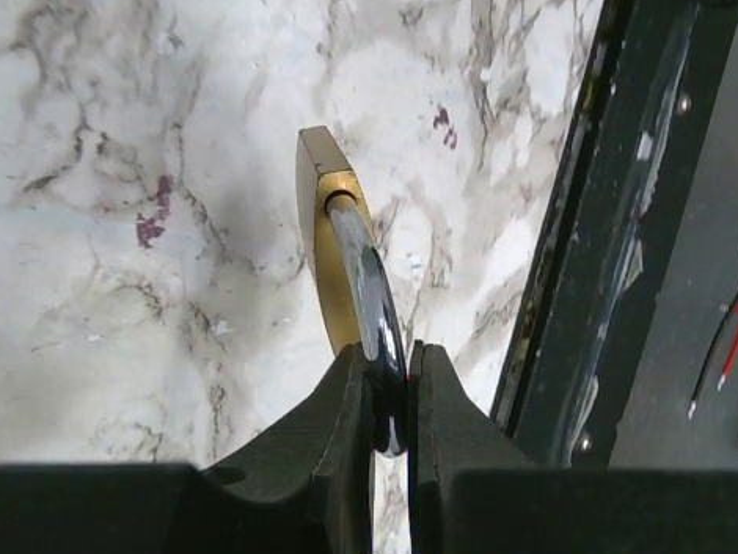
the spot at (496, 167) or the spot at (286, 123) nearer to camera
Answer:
the spot at (286, 123)
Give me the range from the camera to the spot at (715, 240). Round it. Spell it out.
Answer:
forty-seven centimetres
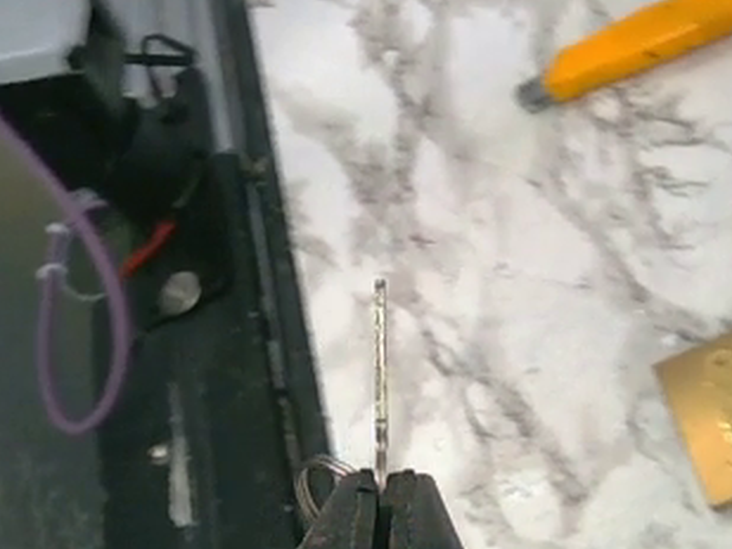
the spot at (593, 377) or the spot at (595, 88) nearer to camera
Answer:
the spot at (593, 377)
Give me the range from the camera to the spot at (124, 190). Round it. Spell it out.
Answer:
fifty-eight centimetres
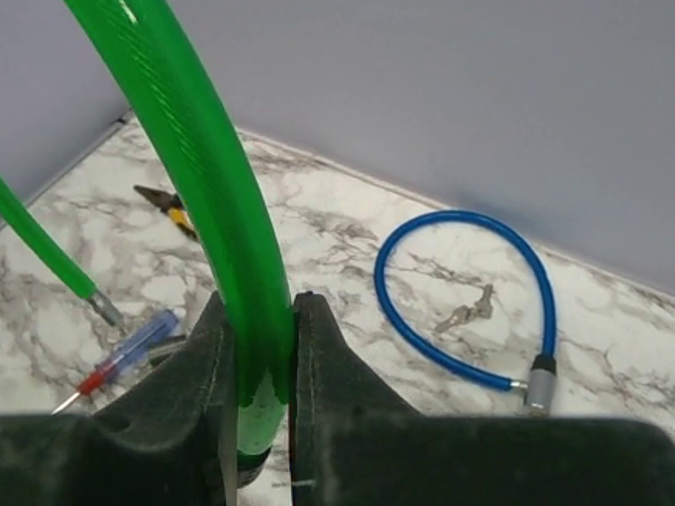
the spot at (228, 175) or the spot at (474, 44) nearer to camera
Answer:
the spot at (228, 175)
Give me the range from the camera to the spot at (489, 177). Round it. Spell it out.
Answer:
sixty-five centimetres
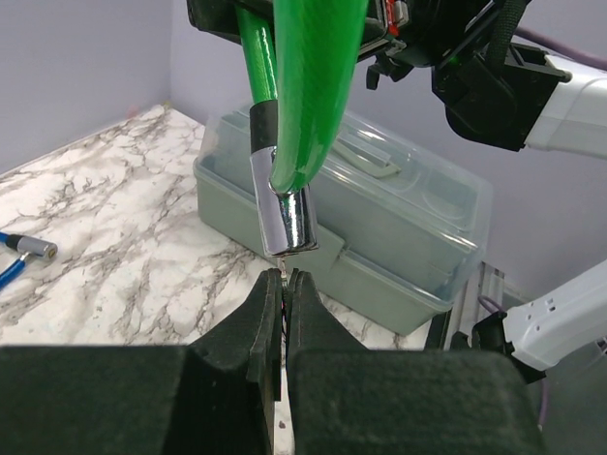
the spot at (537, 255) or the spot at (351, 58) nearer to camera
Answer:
the spot at (351, 58)
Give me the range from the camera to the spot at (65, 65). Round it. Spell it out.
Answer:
sixty-two centimetres
